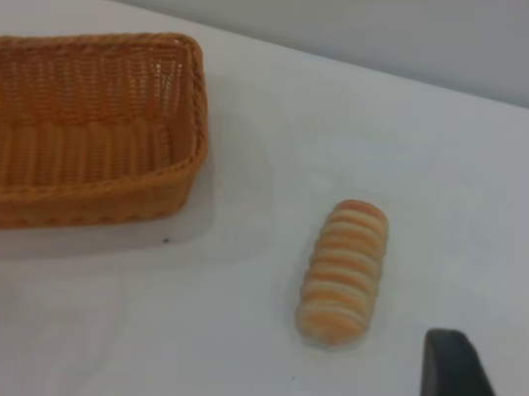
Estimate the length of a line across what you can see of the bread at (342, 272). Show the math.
Physical size ≈ 6.1 cm
Edge pixels: (309, 265), (378, 280)
Size in the image = √((378 − 309)² + (280 − 265)²) = 71 px
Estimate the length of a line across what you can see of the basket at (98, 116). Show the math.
Physical size ≈ 18.3 cm
Edge pixels: (97, 35), (97, 222)
Size in the image = 222 − 35 = 187 px
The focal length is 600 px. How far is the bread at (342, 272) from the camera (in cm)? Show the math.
Distance from the camera = focal length × physical size ÷ size in the image = 600 × 6.1 ÷ 71 = 51.5 cm
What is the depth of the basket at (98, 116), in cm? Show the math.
Distance from the camera = focal length × physical size ÷ size in the image = 600 × 18.3 ÷ 187 = 58.7 cm
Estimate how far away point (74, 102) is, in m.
0.612
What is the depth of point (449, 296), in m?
0.546
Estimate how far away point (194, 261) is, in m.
0.546
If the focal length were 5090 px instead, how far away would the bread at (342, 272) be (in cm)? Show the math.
Distance from the camera = focal length × physical size ÷ size in the image = 5090 × 6.1 ÷ 71 = 437.3 cm
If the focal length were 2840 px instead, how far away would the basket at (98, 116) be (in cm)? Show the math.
Distance from the camera = focal length × physical size ÷ size in the image = 2840 × 18.3 ÷ 187 = 277.9 cm
